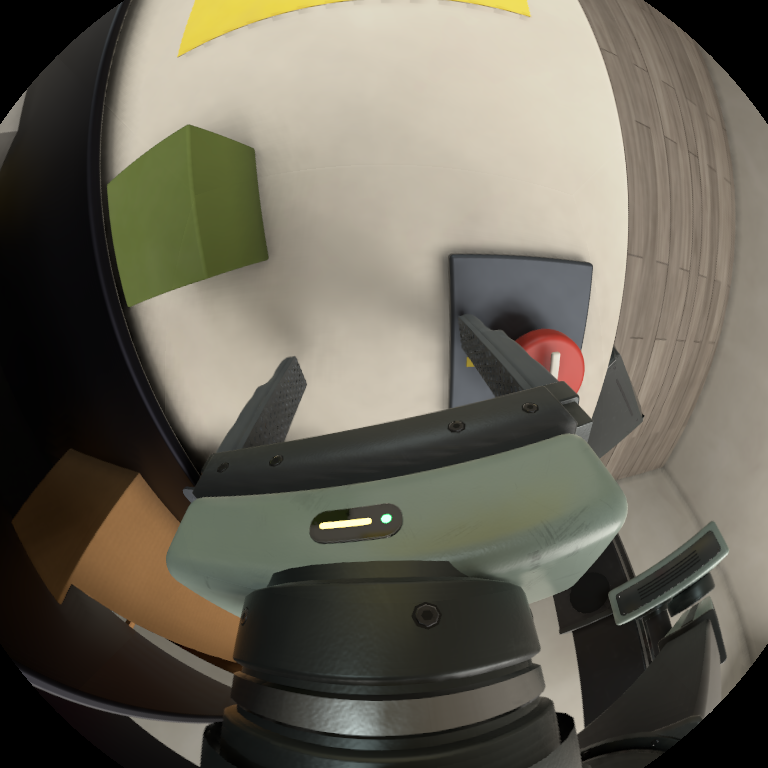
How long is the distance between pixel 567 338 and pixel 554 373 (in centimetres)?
2.5

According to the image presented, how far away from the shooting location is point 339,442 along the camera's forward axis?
0.075m

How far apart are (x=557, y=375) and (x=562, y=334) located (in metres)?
0.026

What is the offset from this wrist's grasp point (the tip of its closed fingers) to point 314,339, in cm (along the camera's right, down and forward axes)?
(-5.0, -1.3, 2.5)

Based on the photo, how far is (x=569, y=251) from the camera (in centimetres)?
15.5

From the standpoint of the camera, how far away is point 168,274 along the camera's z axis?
0.112 metres

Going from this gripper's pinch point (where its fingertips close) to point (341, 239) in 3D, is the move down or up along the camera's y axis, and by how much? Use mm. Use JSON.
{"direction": "up", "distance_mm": 76}

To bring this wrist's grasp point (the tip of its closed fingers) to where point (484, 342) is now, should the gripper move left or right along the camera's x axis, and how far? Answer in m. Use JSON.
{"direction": "right", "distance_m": 0.053}

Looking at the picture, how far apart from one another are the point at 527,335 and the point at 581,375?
50 mm

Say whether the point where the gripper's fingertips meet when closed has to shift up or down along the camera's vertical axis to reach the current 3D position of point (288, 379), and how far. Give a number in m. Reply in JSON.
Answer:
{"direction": "down", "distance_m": 0.019}

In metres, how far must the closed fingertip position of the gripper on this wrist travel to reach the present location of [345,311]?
0.041

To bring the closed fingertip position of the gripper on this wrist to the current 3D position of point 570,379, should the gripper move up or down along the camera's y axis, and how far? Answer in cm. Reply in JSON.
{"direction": "down", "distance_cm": 1.9}

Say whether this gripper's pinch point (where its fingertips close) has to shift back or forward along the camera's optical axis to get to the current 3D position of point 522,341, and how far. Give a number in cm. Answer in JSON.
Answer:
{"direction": "back", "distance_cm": 3.1}

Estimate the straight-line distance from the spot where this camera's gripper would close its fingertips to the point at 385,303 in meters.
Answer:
0.036

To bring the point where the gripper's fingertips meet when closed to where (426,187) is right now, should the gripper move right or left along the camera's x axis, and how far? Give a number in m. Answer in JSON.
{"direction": "right", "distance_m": 0.031}

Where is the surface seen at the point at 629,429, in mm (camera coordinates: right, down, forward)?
(1023, 190, 837)

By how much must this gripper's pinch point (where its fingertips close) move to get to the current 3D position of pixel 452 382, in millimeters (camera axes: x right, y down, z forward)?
(55, 21, 21)

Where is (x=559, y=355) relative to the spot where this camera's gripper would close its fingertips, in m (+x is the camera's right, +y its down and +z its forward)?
(0.105, 0.005, -0.045)

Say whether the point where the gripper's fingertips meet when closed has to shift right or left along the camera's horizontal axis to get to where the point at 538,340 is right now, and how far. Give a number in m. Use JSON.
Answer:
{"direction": "right", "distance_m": 0.095}

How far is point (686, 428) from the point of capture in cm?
110.3
